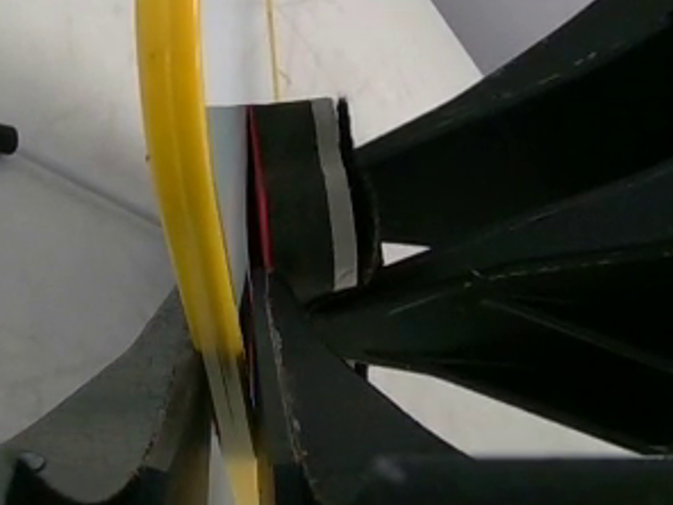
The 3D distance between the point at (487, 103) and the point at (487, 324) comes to 4.3 cm.
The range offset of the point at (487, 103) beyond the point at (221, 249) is 7.5 cm.
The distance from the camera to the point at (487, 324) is 16.5 cm.
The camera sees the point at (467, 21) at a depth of 83.7 cm.
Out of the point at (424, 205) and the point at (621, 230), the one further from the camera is the point at (424, 205).
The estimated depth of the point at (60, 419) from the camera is 8.6 cm.
